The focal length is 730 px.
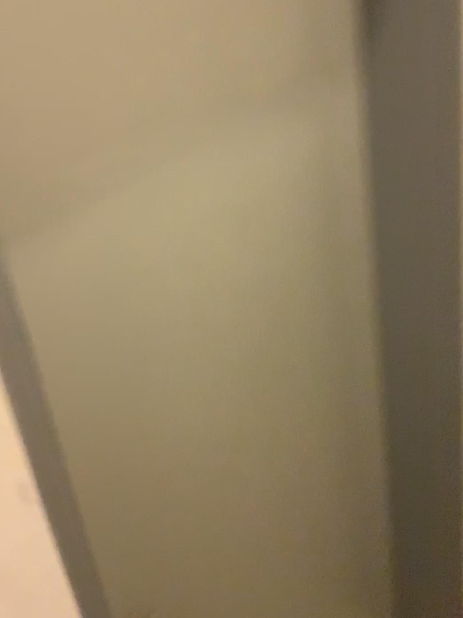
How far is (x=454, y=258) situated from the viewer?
1542 mm

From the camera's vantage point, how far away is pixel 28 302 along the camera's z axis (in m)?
0.94

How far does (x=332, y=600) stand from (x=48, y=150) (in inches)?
47.8

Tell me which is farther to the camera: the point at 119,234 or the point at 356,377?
the point at 356,377

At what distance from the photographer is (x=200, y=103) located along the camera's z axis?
102 cm

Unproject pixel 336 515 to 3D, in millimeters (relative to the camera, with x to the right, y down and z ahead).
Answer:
(223, 440, 1587)

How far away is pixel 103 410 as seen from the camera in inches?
40.7

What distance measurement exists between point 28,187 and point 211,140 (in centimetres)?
29

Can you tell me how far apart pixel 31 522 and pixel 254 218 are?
589mm

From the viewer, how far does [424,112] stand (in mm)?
1371

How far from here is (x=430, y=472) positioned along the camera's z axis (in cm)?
172

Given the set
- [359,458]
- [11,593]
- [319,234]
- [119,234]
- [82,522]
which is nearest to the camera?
[11,593]

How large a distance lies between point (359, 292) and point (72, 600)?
95cm

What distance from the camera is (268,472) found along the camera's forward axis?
51.2 inches

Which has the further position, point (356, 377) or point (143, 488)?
point (356, 377)

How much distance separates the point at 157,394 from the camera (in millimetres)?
1079

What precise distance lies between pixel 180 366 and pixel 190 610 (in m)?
0.47

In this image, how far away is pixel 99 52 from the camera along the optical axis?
0.88 meters

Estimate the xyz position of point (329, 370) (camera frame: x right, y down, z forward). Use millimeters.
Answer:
(182, 113, 1363)

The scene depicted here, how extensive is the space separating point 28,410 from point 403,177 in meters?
0.99

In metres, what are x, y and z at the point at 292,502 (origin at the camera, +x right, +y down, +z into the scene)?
(0.11, 0.36, 1.39)

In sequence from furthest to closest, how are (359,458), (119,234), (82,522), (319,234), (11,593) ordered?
1. (359,458)
2. (319,234)
3. (82,522)
4. (119,234)
5. (11,593)

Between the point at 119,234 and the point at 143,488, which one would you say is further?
the point at 143,488
